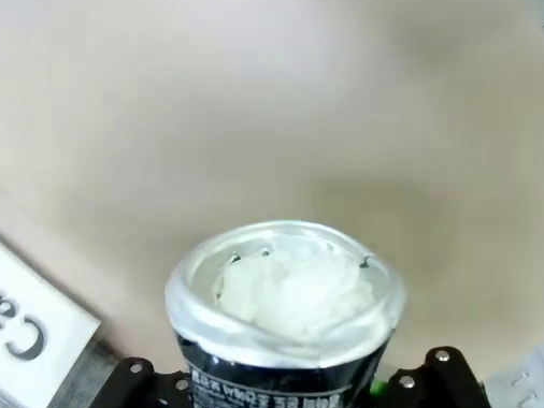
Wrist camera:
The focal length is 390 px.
What depth does the camera see the black-and-silver can at pixel x=285, y=351 at (cm)?
7.4 cm
Given pixel x=51, y=90 and pixel x=148, y=320, return the one closer to the camera.
Pixel x=51, y=90
Compute the norm of the vector from the black-and-silver can at pixel x=285, y=351 to pixel x=51, y=90. Report lengths in cm.
15.7 cm
